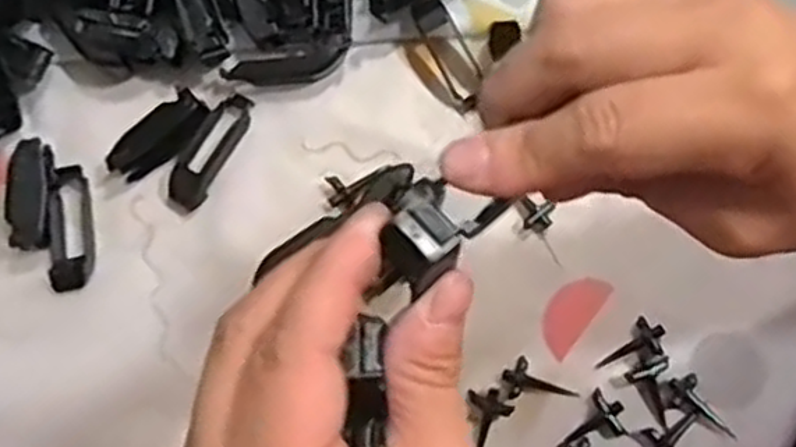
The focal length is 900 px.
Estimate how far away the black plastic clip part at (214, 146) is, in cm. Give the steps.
Opposite edges: (241, 96), (173, 208)
True span: about 6.1 cm
Apparent span = sqrt((241 - 173)^2 + (208 - 96)^2) = 131 px
Depth = focal length * true span / apparent span = 900 * 6.1 / 131 = 41.9 cm
